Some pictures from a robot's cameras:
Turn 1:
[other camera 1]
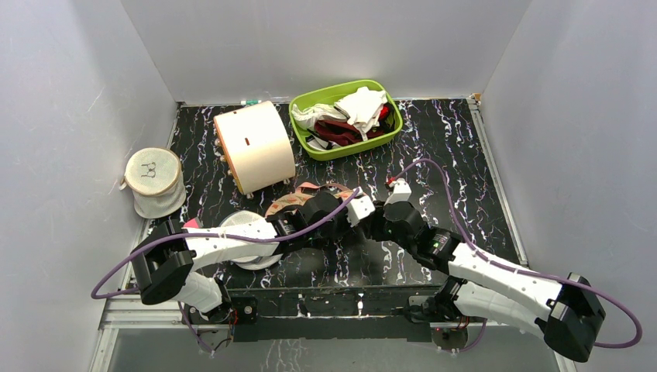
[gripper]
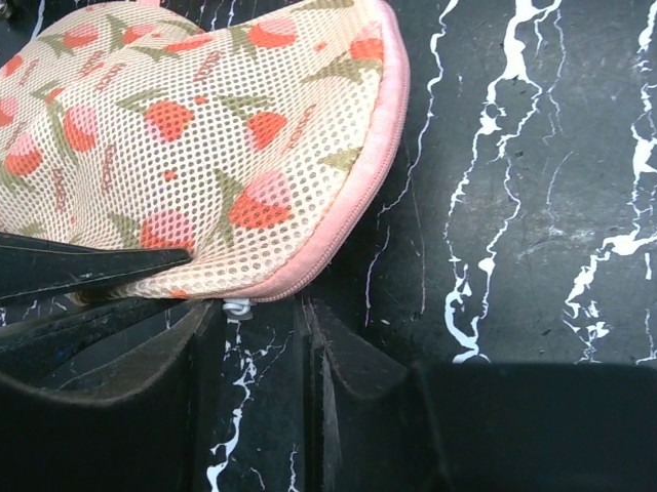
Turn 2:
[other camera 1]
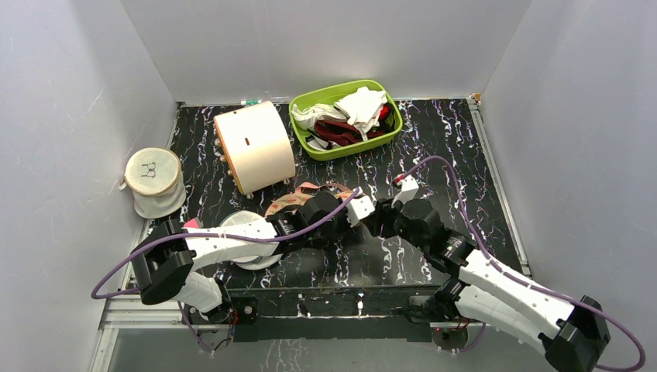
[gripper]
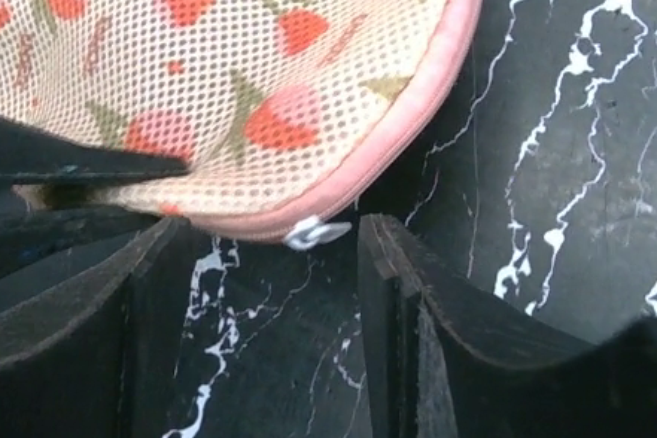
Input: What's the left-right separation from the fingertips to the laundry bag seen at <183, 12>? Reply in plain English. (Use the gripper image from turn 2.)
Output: In the left-right direction, the laundry bag seen at <183, 12> is displaced from the claw by 0.031 metres left.
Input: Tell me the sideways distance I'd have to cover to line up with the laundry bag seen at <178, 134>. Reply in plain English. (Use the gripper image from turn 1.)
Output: The left-right offset of the laundry bag seen at <178, 134> with respect to the end effector is 0.034 metres left.
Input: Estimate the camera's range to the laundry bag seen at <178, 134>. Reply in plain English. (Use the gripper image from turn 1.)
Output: The range from the camera to the laundry bag seen at <178, 134> is 0.181 metres.
